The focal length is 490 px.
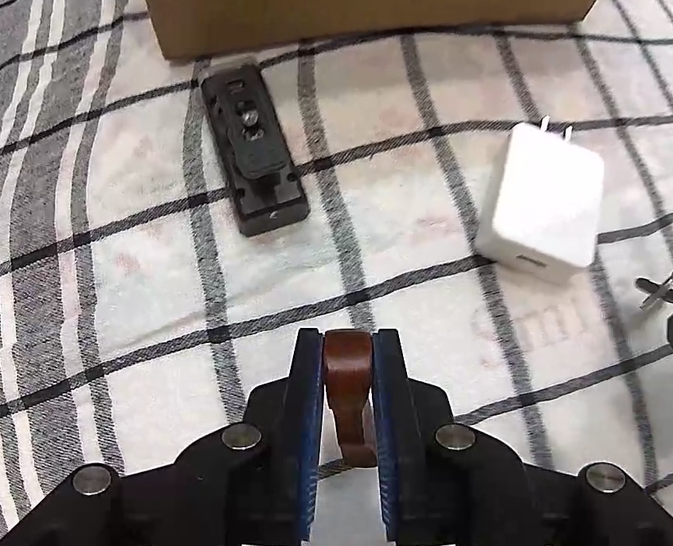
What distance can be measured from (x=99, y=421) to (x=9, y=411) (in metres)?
0.04

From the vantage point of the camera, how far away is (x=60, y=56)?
203mm

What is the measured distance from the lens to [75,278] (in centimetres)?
17.6

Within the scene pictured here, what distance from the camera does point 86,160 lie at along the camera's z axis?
0.19 metres

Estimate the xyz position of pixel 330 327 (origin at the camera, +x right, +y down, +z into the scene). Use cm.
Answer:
(-0.2, 2.0, 17.8)

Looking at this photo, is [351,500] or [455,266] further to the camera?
[455,266]

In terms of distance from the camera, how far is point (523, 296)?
0.19 meters

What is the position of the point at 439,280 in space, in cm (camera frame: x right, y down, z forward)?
(3.9, 0.3, 18.5)

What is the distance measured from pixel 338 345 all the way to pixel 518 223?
92 mm

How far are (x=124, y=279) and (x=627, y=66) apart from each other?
280mm

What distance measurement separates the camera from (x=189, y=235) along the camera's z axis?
0.18 m

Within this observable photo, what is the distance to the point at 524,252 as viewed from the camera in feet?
0.56

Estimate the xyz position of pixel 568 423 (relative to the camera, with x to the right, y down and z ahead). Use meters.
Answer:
(0.090, 0.061, 0.172)

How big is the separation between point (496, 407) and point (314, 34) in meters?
0.18

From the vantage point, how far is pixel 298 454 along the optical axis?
81 millimetres

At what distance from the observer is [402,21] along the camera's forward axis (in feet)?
0.68

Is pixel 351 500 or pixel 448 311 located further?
pixel 448 311

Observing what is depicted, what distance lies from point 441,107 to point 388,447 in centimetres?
16.8

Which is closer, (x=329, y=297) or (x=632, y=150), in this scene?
(x=329, y=297)

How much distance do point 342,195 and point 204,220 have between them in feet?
0.18

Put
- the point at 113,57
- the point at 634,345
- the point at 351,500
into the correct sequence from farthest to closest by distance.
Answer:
1. the point at 113,57
2. the point at 634,345
3. the point at 351,500

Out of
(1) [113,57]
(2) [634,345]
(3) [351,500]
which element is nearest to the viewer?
(3) [351,500]

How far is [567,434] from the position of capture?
0.561 feet
